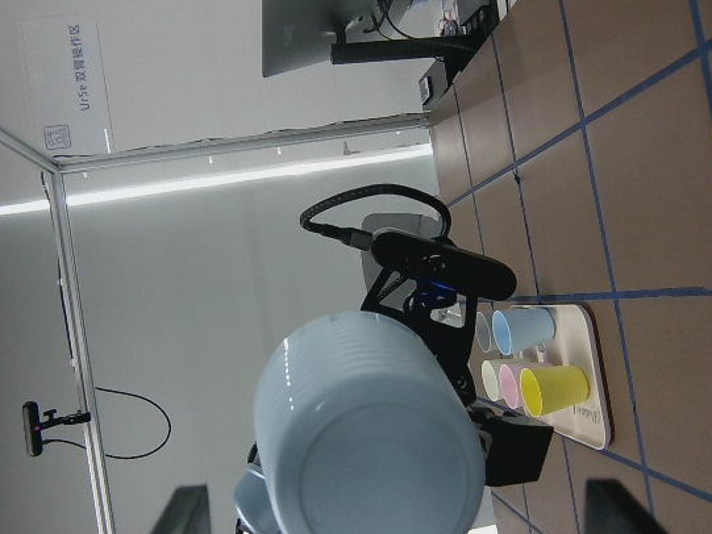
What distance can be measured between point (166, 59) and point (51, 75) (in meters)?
0.48

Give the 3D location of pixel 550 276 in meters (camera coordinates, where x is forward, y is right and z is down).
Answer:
(1.014, 0.321, 0.016)

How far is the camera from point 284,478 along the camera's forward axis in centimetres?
18.0

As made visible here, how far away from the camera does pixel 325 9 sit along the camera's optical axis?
119.6 centimetres

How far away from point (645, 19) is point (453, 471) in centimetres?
67.2

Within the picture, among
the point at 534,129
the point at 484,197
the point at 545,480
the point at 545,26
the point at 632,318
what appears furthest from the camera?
the point at 484,197

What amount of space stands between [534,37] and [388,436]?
2.959ft

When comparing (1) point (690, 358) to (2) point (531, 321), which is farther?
(2) point (531, 321)

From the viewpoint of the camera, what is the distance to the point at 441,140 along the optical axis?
4.815 feet

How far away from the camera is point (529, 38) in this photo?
37.75 inches

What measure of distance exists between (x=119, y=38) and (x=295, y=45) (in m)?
1.63

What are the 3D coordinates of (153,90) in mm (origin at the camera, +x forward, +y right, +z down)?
(2588, -857, -748)

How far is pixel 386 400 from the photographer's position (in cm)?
18.0

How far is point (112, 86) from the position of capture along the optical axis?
2.58 meters

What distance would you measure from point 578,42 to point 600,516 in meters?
0.81

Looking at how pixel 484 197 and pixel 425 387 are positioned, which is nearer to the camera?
pixel 425 387

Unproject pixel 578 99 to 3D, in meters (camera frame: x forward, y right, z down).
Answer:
(0.848, 0.305, -0.230)

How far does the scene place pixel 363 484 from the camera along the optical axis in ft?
0.59

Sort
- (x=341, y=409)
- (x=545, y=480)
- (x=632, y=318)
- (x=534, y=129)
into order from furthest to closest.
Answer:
(x=545, y=480), (x=534, y=129), (x=632, y=318), (x=341, y=409)

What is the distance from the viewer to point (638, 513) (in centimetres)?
12.6

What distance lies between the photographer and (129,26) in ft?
8.50

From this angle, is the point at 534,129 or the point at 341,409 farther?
the point at 534,129

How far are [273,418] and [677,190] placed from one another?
62.6 centimetres
